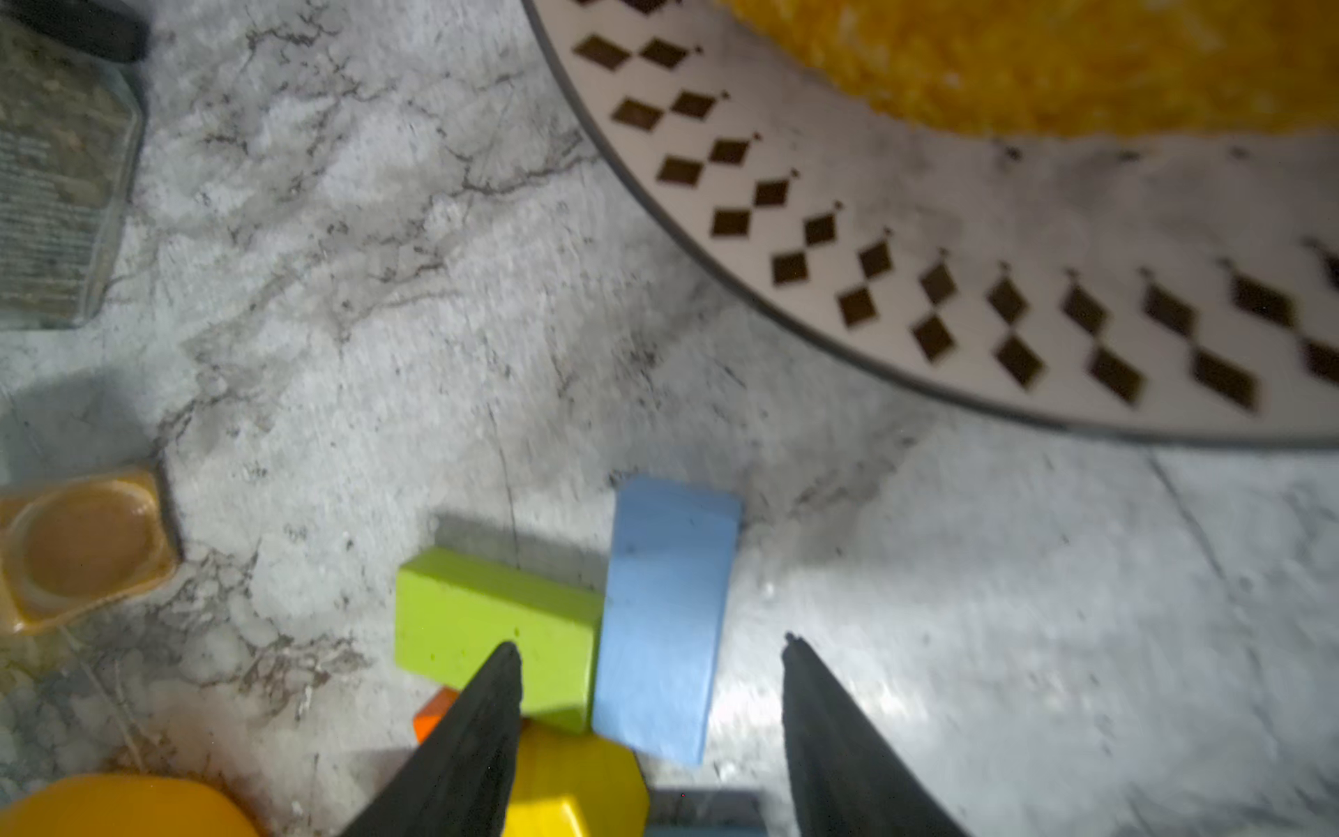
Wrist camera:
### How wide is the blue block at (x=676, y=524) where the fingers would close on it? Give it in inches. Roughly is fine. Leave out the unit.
1

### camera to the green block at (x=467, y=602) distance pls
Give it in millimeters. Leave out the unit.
124

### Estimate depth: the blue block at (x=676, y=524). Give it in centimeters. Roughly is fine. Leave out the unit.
11

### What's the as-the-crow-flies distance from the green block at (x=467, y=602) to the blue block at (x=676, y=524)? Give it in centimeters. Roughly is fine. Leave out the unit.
6

